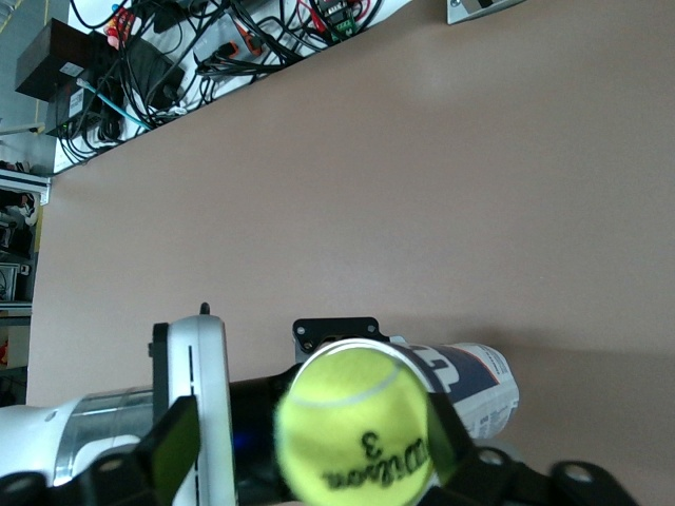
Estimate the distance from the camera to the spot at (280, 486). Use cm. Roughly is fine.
23 cm
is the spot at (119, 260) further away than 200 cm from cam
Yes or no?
no
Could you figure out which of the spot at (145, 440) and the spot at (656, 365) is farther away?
the spot at (656, 365)
